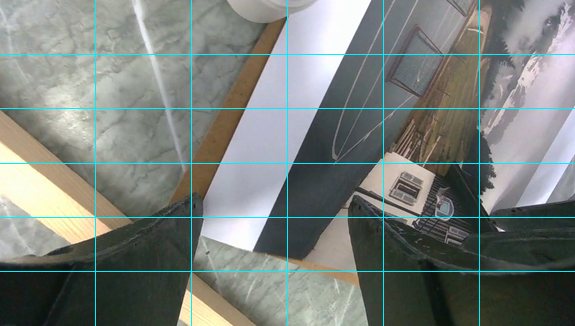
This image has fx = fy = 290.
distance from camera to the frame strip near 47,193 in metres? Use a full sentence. The distance between the camera and the frame strip near 47,193 comes out to 0.110m.
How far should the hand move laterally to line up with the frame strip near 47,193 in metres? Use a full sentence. The lateral shift required before the jaws line up with the frame strip near 47,193 is 0.085m left.
